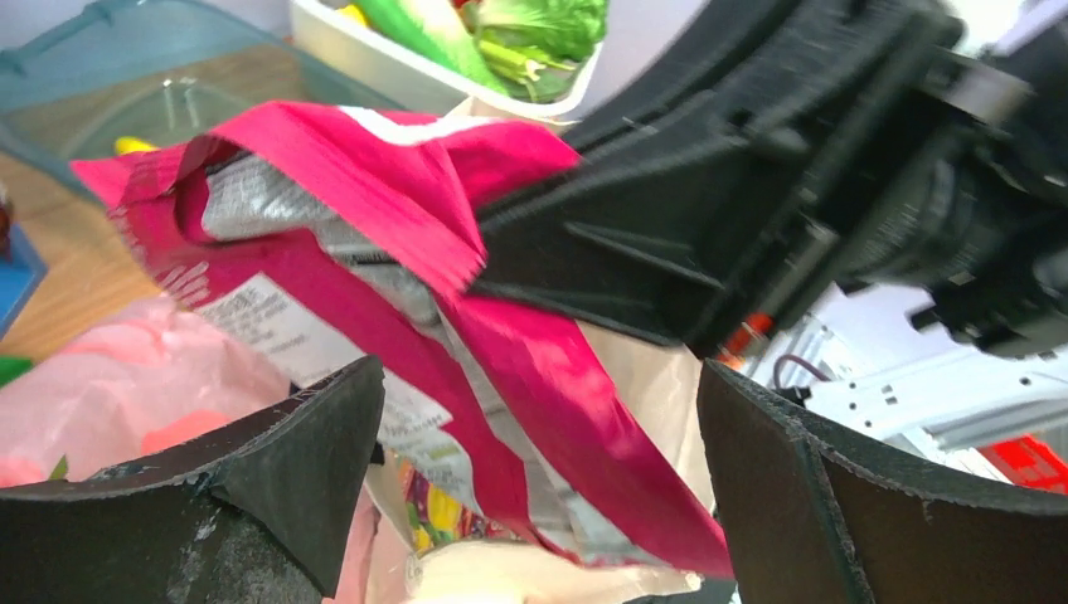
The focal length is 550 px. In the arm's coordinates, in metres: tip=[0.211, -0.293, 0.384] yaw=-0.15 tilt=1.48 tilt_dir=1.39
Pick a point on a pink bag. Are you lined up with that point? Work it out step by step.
Pink bag: at (265, 213)
Where the gripper would land, going straight down: (539, 370)
Gap right in the picture: about -0.074 m
Gap up in the picture: about 0.019 m
Picture right, in the arm's axes = (cos(yaw), sin(yaw)) = (cos(-0.15), sin(-0.15)) = (0.989, -0.149)
Picture up, in the arm's axes = (-sin(yaw), cos(yaw)) = (0.149, 0.989)
Move = gap right * picture right + gap up * picture up = -0.074 * (0.989, -0.149) + 0.019 * (0.149, 0.989) = (-0.070, 0.030) m
New position = tip + move = (0.211, -0.293) + (-0.070, 0.030) = (0.141, -0.263) m
Length of the move = sqrt((-0.070)^2 + 0.030^2) = 0.076 m
Lined up (within 0.02 m)? 0.076 >= 0.02, so no
